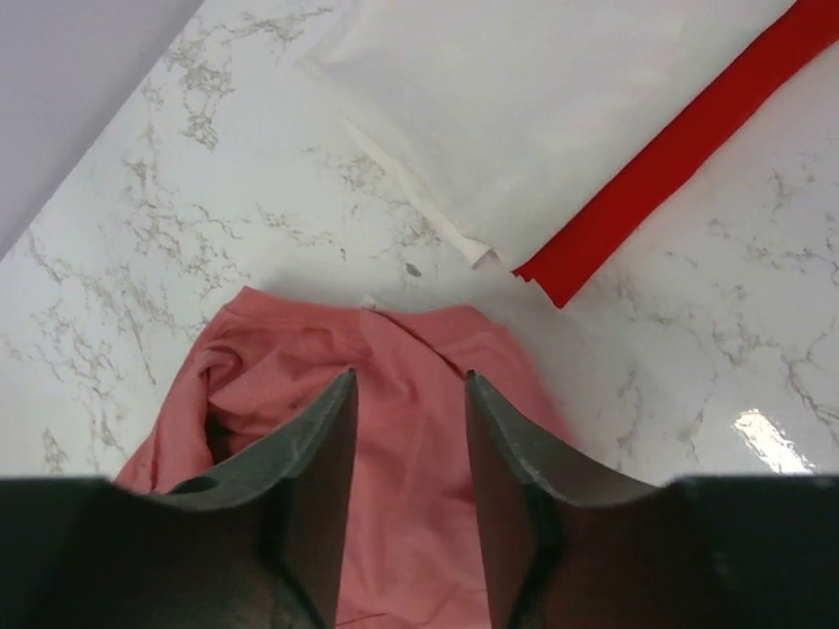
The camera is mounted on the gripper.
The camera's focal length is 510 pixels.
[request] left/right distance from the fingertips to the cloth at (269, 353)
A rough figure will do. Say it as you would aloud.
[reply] Nine centimetres to the left.
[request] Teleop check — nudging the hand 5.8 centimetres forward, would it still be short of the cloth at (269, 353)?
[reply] Yes.
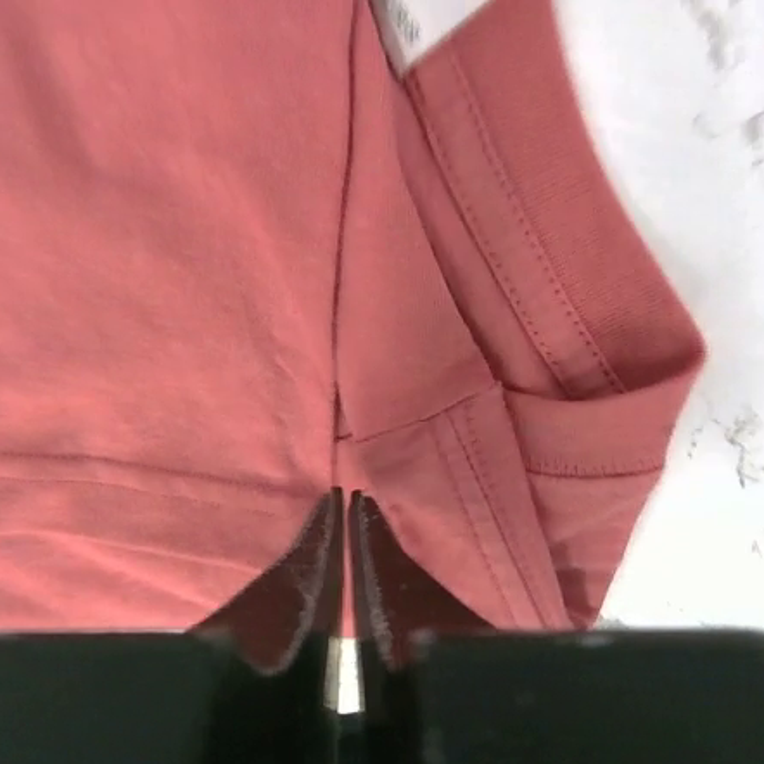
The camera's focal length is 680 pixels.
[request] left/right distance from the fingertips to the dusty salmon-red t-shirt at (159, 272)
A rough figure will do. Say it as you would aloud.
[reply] Four centimetres to the left.
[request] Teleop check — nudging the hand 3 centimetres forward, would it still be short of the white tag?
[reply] Yes.
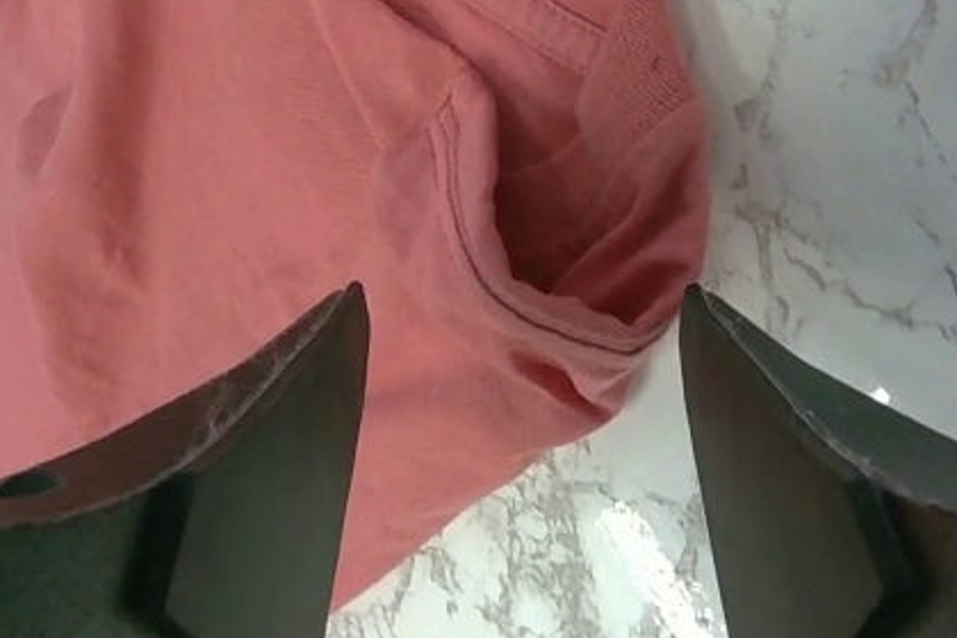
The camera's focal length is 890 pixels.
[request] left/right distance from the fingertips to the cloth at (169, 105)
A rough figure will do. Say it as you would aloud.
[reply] Twelve centimetres to the left.
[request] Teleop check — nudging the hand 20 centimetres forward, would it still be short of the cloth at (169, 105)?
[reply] No.
